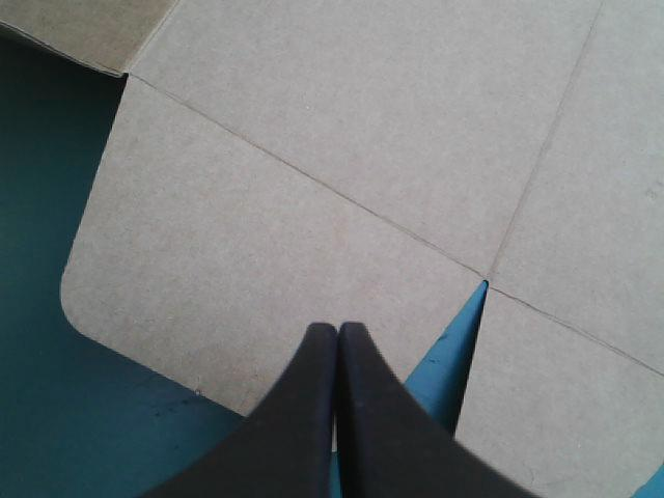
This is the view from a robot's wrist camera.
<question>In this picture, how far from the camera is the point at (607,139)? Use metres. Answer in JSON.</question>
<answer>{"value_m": 0.266}</answer>
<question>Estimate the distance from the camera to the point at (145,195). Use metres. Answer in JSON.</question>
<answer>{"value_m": 0.230}</answer>
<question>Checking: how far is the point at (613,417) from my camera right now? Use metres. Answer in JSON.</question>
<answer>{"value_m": 0.229}</answer>
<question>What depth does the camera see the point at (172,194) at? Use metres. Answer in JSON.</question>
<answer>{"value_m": 0.232}</answer>
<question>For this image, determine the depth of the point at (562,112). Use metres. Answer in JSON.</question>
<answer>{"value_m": 0.267}</answer>
